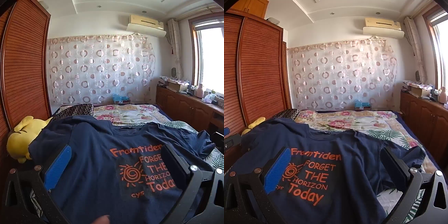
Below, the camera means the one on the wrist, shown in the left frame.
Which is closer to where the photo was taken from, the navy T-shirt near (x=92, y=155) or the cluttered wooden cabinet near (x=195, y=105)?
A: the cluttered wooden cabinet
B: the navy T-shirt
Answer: B: the navy T-shirt
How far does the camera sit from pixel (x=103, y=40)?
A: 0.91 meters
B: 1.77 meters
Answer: B: 1.77 meters
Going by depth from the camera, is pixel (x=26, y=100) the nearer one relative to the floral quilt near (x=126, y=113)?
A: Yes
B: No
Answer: A: Yes
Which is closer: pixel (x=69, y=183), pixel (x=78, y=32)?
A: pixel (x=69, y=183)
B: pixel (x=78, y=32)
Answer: A: pixel (x=69, y=183)
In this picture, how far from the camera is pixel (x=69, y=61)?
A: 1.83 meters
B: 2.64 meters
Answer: A: 1.83 meters
